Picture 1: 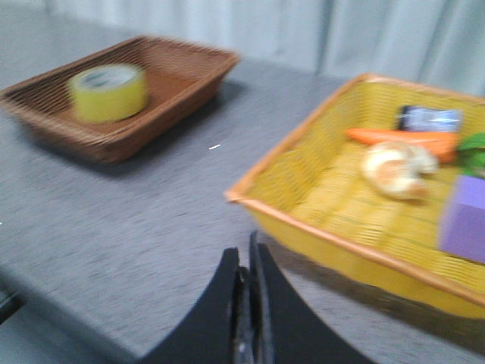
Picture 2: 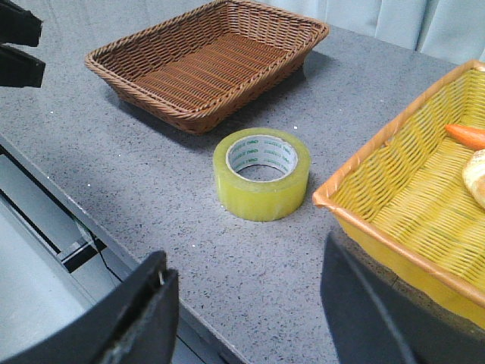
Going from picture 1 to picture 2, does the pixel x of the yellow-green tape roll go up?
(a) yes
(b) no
a
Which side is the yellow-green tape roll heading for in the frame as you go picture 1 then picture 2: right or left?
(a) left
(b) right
b
